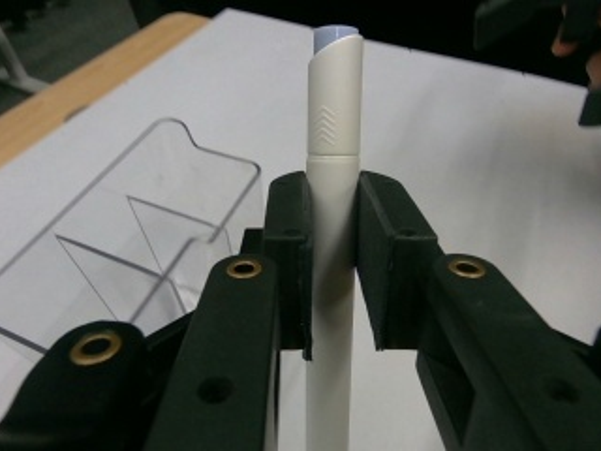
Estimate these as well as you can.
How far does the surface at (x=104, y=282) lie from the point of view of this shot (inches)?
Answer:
The depth is 7.2 inches.
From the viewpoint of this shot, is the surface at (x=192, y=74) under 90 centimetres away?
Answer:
Yes.
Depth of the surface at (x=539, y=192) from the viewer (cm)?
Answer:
32.1 centimetres from the camera.
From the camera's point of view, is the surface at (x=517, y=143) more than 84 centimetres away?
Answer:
No.
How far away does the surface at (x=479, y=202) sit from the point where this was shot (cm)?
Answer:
31.6 centimetres.
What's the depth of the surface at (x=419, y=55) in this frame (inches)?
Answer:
The camera is 18.0 inches from the surface at (x=419, y=55).
